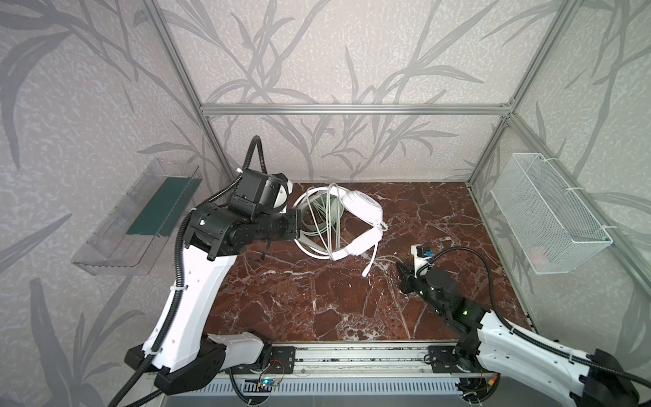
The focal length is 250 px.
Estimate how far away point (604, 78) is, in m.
0.651
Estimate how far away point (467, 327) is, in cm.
58.3
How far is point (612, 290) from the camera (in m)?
0.634
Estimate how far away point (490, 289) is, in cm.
89.7
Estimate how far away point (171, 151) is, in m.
0.834
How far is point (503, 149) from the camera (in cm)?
105.5
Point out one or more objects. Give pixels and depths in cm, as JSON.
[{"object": "white wire mesh basket", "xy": [563, 241], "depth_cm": 62.5}, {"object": "aluminium frame crossbar", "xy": [486, 109], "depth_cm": 96.5}]
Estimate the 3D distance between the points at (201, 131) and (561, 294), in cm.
139.6
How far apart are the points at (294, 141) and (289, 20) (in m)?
0.444
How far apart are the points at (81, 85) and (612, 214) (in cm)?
129.2
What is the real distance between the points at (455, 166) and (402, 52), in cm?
61.2
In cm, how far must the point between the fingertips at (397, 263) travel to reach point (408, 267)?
7.4
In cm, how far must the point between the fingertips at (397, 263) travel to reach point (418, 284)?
12.2
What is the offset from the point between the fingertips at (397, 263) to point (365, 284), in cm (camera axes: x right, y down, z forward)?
-9.4, 10.0, 9.7
